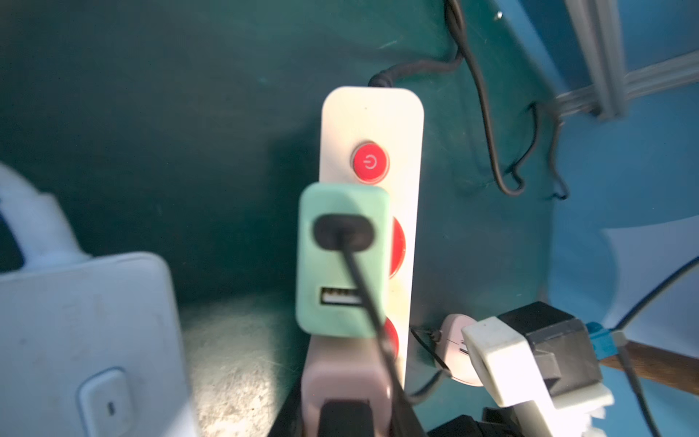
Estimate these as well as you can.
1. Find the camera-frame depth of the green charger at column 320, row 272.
Its depth is about 0.071 metres.
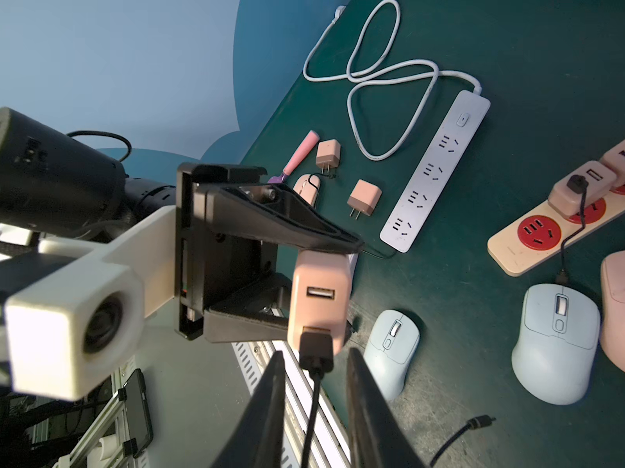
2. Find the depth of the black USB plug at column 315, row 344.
Its depth is about 0.107 metres.
